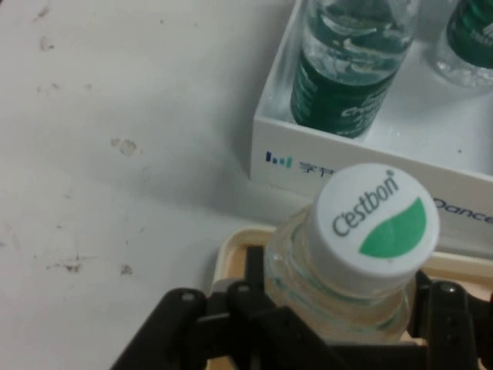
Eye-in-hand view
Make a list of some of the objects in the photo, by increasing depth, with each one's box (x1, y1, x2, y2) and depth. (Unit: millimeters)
beige tray: [209, 227, 493, 370]; 312 mm
white box: [250, 0, 493, 258]; 364 mm

